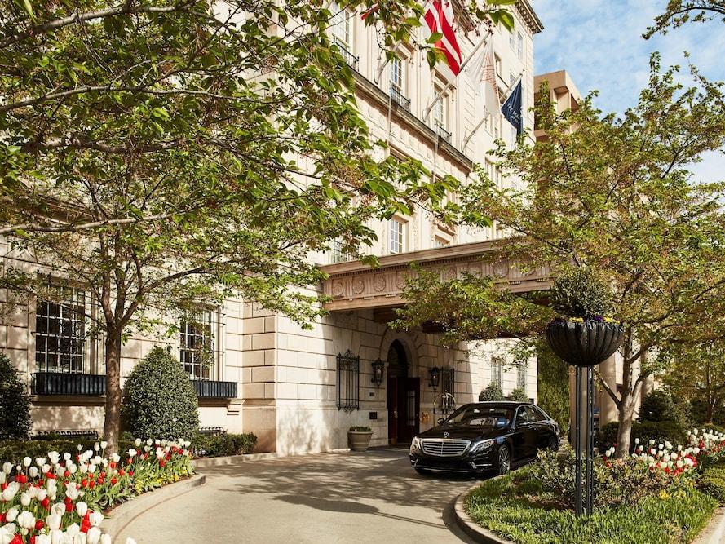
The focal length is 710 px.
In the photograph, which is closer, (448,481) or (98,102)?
(98,102)

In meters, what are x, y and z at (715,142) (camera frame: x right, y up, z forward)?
(5.70, 2.09, 11.46)

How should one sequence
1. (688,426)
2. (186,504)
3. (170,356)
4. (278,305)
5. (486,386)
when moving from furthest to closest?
(486,386), (688,426), (170,356), (278,305), (186,504)

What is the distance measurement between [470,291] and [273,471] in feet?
24.7

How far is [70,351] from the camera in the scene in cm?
1606

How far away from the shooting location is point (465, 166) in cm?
3250

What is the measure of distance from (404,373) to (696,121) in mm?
18141

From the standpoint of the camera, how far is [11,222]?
35.3 feet

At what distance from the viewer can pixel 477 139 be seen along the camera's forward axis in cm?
3457

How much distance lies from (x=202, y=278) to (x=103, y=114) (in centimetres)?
767

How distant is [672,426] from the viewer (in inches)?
735

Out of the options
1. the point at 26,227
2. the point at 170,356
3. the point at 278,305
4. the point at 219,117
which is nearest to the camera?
the point at 26,227

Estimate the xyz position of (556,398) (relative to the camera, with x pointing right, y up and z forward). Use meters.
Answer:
(9.55, -6.22, 34.97)

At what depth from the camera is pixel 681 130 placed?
11.7m

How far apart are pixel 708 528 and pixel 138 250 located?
802cm

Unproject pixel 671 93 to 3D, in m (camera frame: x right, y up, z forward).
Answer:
(5.07, 2.93, 11.67)

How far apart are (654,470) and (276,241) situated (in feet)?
23.6

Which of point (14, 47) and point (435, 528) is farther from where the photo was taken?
point (435, 528)

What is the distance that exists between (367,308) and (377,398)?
165 inches

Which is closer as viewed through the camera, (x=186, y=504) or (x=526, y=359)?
(x=186, y=504)

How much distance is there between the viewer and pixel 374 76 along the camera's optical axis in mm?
25516

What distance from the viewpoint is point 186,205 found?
8530 mm

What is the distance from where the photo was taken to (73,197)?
12.8 m
